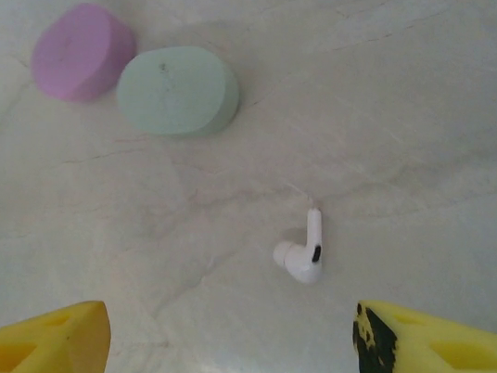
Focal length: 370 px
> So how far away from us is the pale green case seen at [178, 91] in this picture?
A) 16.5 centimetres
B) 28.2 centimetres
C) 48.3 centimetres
A
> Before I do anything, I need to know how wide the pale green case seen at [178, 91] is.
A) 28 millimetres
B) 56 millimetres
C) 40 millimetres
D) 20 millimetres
C
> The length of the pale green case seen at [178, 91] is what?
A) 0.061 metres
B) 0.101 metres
A
